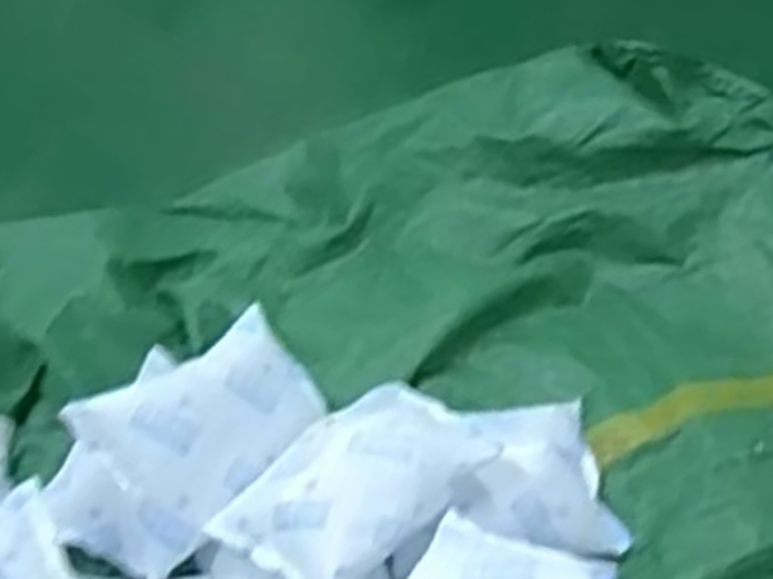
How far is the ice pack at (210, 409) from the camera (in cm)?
72.7
